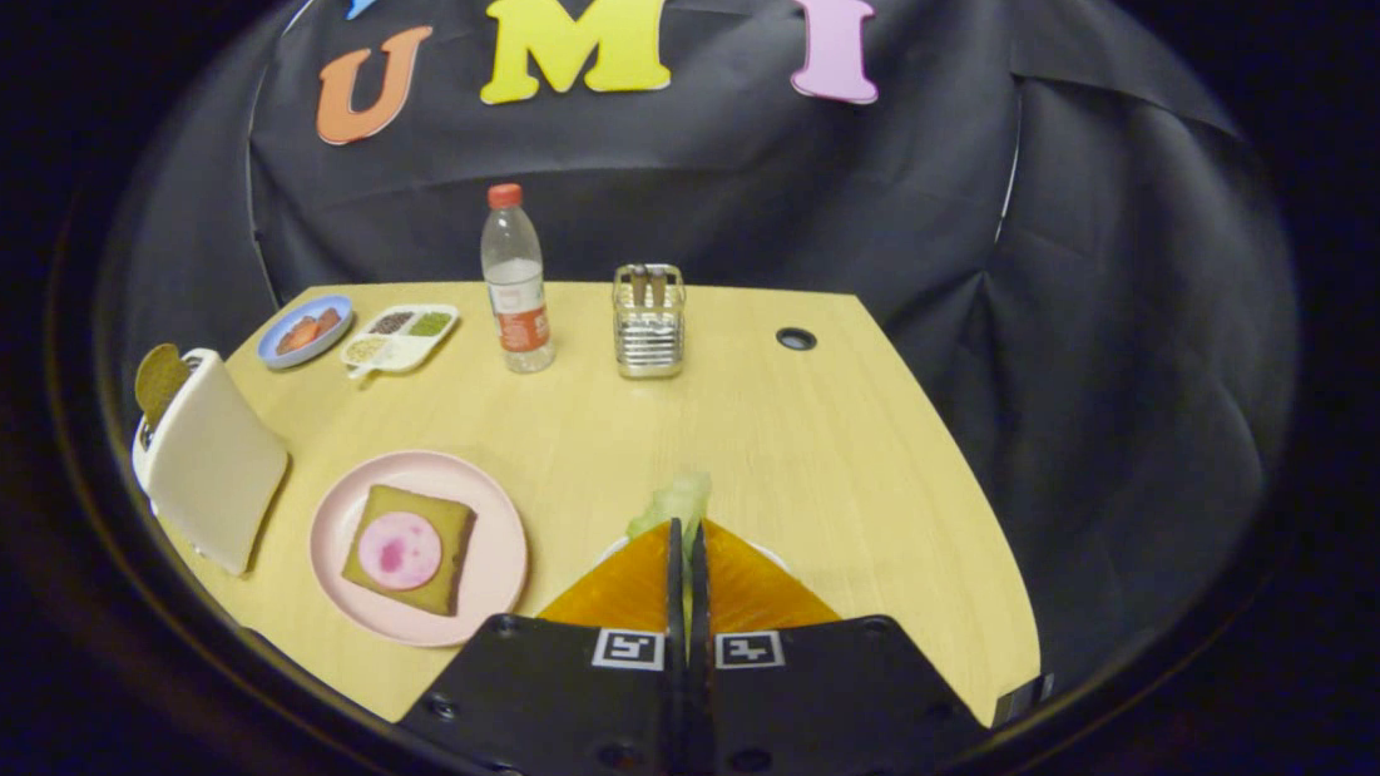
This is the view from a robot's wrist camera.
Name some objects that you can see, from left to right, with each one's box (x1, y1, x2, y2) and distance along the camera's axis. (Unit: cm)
pink plate: [311, 450, 528, 647], 21.2 cm
white divided tray: [340, 303, 459, 376], 43.6 cm
plastic bottle: [481, 183, 554, 372], 35.5 cm

